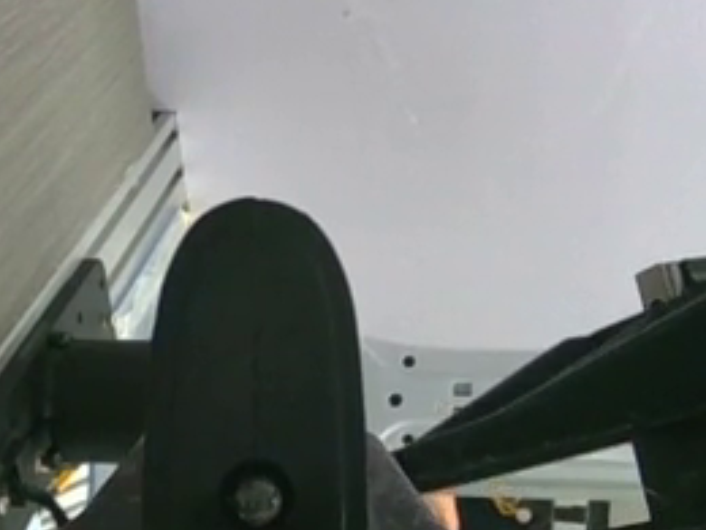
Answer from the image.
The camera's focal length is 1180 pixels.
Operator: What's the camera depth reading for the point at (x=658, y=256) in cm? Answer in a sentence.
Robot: The point at (x=658, y=256) lies at roughly 83.7 centimeters from the camera.
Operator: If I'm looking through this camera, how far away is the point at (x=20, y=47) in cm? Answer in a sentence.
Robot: The photo places the point at (x=20, y=47) at a depth of 57.1 centimeters.
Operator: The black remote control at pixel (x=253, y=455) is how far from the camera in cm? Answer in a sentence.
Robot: The camera sees the black remote control at pixel (x=253, y=455) at a depth of 7.5 centimeters.
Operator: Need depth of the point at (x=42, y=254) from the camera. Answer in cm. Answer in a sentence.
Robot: In camera coordinates, the point at (x=42, y=254) has a depth of 59.8 centimeters.
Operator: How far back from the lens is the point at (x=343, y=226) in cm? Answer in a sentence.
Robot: The point at (x=343, y=226) sits 85.5 centimeters from the camera.
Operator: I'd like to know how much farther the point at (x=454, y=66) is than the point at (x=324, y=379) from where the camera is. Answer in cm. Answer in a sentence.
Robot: Relative to the point at (x=324, y=379), the point at (x=454, y=66) is further back by 71.7 centimeters.
